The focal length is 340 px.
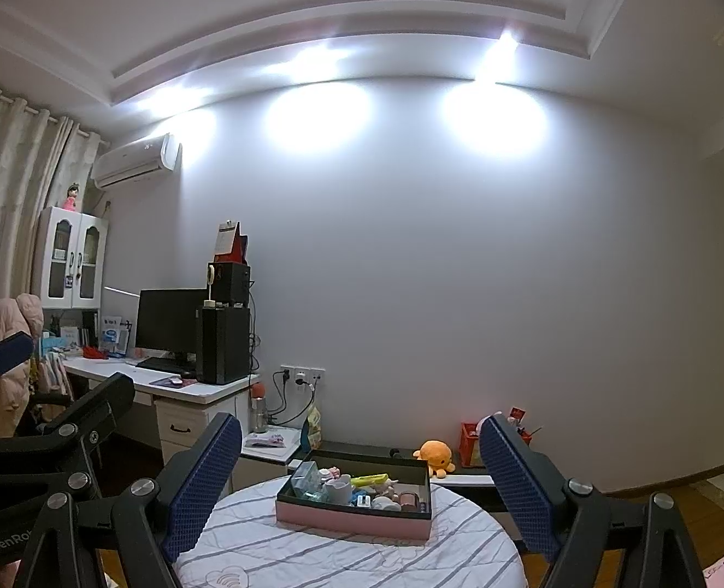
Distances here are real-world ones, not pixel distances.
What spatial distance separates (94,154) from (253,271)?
1985 millimetres

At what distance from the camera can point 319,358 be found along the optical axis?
1.731 metres

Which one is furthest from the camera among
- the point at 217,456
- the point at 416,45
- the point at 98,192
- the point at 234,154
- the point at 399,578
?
the point at 98,192

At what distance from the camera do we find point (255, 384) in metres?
1.660

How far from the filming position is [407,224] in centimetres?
172.1

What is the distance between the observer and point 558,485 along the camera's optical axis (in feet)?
0.253

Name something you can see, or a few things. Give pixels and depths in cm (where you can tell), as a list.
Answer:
- orange plush [435, 455]
- white desk [201, 392]: 127.6 cm
- red basket [471, 443]
- white cup [338, 489]: 55.0 cm

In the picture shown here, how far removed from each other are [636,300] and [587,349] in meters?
0.475

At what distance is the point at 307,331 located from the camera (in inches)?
68.94

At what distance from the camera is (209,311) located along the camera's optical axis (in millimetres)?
1470

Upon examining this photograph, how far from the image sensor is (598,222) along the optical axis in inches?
62.01

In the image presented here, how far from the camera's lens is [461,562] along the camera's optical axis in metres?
0.391

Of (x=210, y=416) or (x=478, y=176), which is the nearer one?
(x=210, y=416)

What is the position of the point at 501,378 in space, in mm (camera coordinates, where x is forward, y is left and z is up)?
(1596, -722, -424)

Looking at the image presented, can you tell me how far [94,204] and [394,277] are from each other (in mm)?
2544

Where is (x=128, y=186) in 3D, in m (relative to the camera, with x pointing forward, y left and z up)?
(2.057, 1.783, 0.880)

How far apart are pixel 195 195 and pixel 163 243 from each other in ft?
1.243

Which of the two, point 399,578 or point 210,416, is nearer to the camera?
point 399,578
